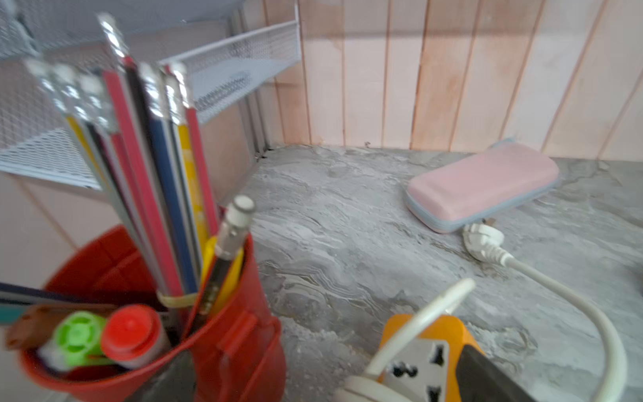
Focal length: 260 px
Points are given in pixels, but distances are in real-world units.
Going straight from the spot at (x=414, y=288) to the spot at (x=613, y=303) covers 15 cm.
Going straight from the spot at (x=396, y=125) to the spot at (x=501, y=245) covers 23 cm.
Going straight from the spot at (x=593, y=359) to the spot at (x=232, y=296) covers 24 cm.
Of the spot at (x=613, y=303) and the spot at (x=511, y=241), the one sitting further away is the spot at (x=511, y=241).
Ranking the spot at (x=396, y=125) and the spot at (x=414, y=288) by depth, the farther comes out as the spot at (x=396, y=125).
